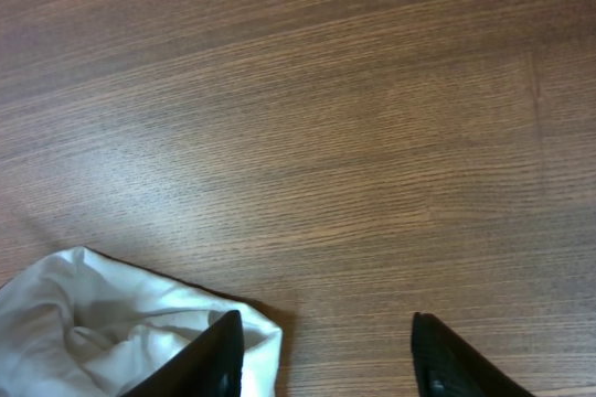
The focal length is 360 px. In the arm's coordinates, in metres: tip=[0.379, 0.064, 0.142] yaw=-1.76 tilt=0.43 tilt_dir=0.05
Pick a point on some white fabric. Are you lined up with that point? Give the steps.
White fabric: pixel (92, 319)
Spot straight below the gripper: (360, 244)
Error right in the image ≈ -0.207 m
Error up in the image ≈ -0.064 m
Image right, in the arm's axes = (cos(yaw), sin(yaw)) = (cos(-1.76), sin(-1.76)) = (-0.188, -0.982)
Image up, in the arm's axes = (-sin(yaw), cos(yaw)) = (0.982, -0.188)
Move = error right × image right + error up × image up = -0.207 × (-0.188, -0.982) + (-0.064) × (0.982, -0.188) = (-0.024, 0.215) m
New position = tip + move = (0.379, 0.064) + (-0.024, 0.215) = (0.355, 0.279) m
Length of the move = √((-0.024)² + 0.215²) = 0.216 m
Lined up (within 0.02 m)? 0.216 ≥ 0.02, so no
